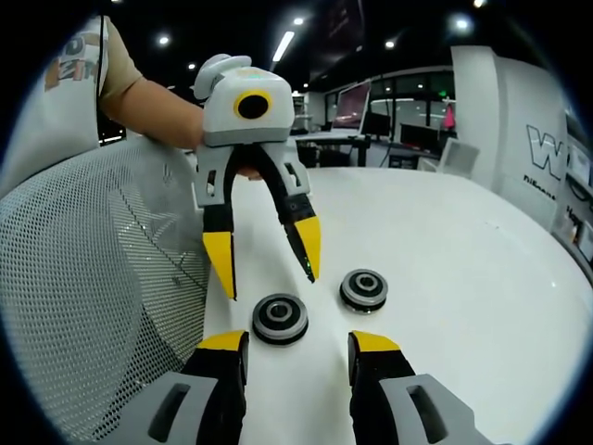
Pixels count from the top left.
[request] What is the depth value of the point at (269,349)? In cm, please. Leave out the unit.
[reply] 12.9
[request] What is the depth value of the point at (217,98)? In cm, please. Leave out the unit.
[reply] 11.0
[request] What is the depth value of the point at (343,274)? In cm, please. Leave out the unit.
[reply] 20.0
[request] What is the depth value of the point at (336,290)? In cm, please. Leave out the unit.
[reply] 18.0
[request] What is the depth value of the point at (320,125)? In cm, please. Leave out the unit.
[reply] 447.5
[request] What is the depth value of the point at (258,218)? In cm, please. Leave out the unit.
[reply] 31.3
